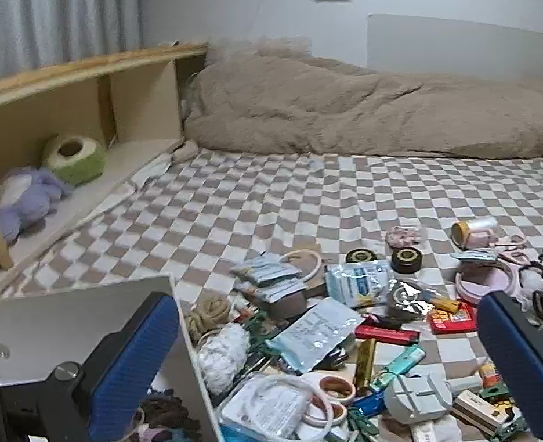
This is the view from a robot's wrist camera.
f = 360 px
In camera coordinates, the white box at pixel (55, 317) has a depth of 12 inches.
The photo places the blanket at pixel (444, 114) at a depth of 35 inches.
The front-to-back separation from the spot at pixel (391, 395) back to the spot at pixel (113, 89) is 29 inches.
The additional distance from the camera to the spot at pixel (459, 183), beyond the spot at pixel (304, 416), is 18 inches.
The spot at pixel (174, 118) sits 40 inches from the camera.
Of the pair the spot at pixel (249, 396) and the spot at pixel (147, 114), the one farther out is the spot at pixel (147, 114).
